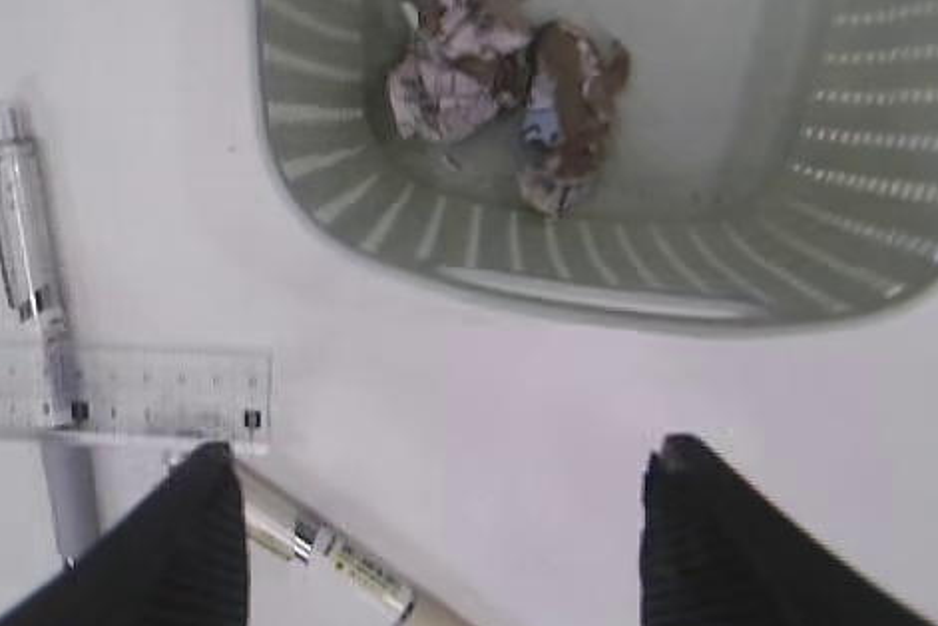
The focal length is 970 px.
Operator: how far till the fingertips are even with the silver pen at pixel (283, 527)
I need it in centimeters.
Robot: It's 12.6 centimeters.
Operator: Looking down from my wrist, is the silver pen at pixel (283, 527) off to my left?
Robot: yes
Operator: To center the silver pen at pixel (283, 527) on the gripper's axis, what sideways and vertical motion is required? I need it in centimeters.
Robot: It's 4.3 centimeters left and 11.3 centimeters down.
